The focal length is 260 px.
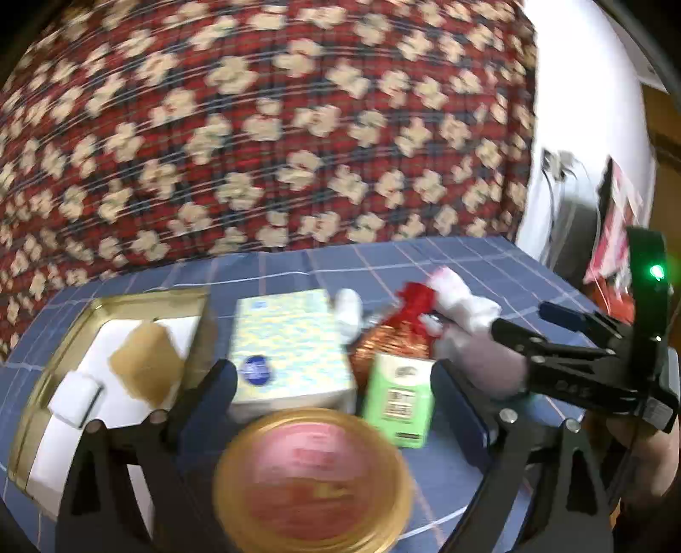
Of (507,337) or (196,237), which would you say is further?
(196,237)

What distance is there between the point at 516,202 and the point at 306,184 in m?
0.55

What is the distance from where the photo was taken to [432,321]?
0.24 metres

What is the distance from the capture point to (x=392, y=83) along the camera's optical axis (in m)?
0.36

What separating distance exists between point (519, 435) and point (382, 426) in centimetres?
12.4

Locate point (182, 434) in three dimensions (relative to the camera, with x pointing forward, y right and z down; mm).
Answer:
(62, -47, 45)

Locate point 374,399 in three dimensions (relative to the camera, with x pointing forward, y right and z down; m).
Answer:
(0.175, 0.030, 0.078)

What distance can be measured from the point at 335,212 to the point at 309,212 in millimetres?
50

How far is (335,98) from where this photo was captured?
1.156 feet

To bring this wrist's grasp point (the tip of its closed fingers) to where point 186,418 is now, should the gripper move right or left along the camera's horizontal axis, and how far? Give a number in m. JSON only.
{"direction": "left", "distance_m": 0.048}

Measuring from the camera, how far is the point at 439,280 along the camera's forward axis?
1.002ft

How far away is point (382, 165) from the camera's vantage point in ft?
1.49

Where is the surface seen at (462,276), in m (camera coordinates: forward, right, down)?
(0.415, 0.226, -0.026)

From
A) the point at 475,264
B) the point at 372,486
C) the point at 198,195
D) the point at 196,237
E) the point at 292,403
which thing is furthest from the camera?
the point at 475,264

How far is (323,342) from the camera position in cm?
20.2

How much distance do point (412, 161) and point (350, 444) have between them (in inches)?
19.88

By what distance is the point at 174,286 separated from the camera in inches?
14.54

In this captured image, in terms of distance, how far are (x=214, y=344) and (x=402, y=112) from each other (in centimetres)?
50.0

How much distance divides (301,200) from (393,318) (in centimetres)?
30.5

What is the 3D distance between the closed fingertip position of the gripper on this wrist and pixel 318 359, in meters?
0.06

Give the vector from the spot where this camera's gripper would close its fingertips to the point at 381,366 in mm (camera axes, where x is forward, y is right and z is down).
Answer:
(53, 36, 20)

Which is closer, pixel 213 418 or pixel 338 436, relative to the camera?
pixel 213 418

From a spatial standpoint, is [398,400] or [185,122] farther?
[185,122]

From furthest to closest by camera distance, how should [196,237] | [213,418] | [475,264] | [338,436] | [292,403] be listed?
[475,264] → [196,237] → [292,403] → [338,436] → [213,418]

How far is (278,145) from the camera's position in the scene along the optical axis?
0.37 m

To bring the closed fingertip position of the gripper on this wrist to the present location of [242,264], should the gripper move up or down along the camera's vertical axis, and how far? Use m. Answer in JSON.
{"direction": "up", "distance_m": 0.080}

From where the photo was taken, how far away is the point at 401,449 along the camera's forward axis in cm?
17.0
